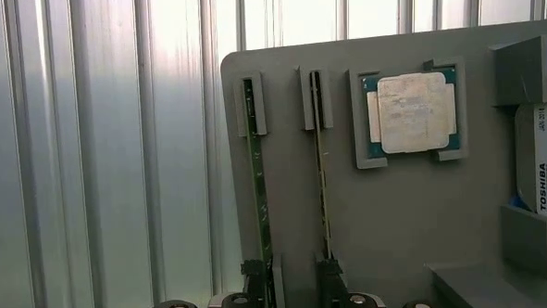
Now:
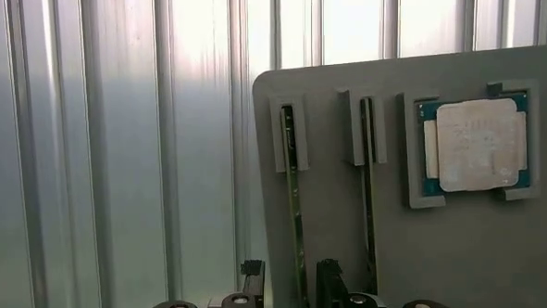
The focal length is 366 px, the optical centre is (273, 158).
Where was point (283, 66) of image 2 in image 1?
[246, 50]
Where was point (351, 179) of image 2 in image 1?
[307, 145]
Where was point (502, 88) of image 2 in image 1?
[433, 64]
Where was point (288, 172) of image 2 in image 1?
[248, 136]
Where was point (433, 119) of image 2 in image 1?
[375, 90]
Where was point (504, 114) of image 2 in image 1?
[435, 86]
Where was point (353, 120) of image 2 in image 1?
[304, 91]
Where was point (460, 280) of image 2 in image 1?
[405, 234]
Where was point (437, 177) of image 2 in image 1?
[379, 141]
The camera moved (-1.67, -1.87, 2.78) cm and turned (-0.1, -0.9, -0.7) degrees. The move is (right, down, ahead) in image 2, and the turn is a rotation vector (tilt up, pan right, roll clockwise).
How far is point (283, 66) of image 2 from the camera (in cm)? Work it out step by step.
Match in image 1: (246, 50)
Lens distortion: small
Without the rotation = (246, 50) rotated by (0.1, 0.9, 0.7) degrees = (253, 49)
Disparity in x = 253 - 283 = -30 px
Pixels from centre = 253 - 273 = -20 px
Depth = (focal length * move right - pixels from centre * move ahead) / disparity = (366 * (-1.67) - (-20) * 2.78) / (-30) = (-611.22 - (-55.6)) / (-30) = -555.62 / (-30) = 18.5 cm
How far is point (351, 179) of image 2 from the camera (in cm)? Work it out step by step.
Match in image 1: (307, 145)
Lens distortion: small
Without the rotation = (307, 145) rotated by (0.1, 0.9, 0.7) degrees = (313, 145)
Disparity in x = 313 - 351 = -38 px
Pixels from centre = 313 - 273 = 40 px
Depth = (focal length * move right - pixels from centre * move ahead) / disparity = (366 * (-1.67) - 40 * 2.78) / (-38) = (-611.22 - 111.2) / (-38) = -722.42 / (-38) = 19.0 cm
